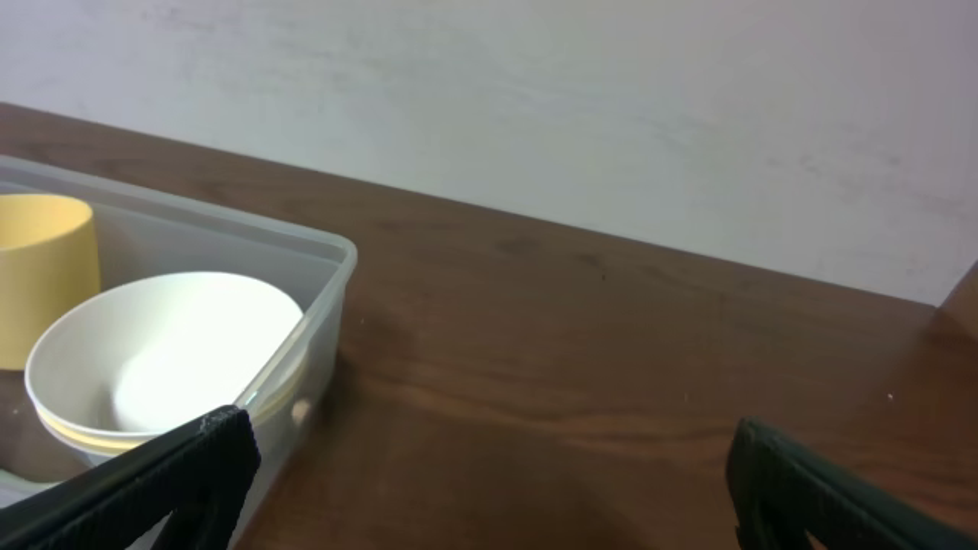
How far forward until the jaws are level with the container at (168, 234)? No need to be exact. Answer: 21 cm
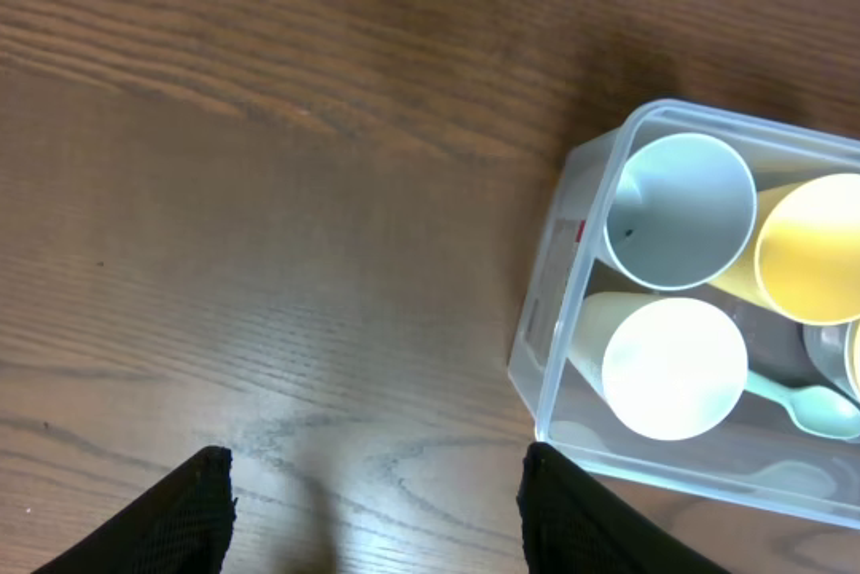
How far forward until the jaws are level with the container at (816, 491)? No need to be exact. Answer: 15 cm
